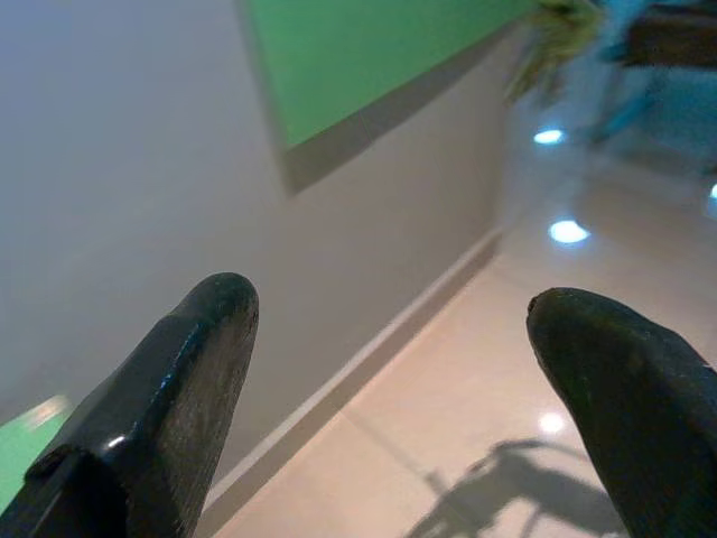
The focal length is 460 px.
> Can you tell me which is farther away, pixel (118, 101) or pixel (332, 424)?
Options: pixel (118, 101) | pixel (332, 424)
pixel (332, 424)
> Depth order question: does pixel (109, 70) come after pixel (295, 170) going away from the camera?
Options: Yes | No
No
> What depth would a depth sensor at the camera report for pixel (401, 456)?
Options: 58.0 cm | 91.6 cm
91.6 cm
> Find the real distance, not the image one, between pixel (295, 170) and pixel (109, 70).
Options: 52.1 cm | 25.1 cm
25.1 cm
